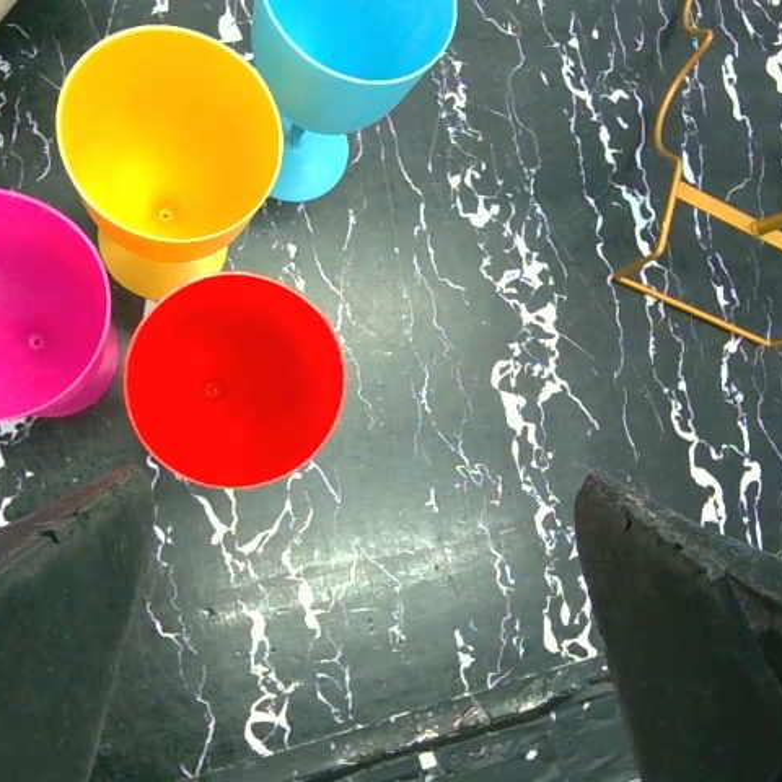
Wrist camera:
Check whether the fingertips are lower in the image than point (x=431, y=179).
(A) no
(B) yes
B
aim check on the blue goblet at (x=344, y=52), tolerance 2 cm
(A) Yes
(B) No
B
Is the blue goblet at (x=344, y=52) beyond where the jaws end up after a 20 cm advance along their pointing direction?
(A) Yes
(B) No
A
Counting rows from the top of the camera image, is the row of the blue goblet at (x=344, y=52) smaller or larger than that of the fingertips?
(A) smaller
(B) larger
A
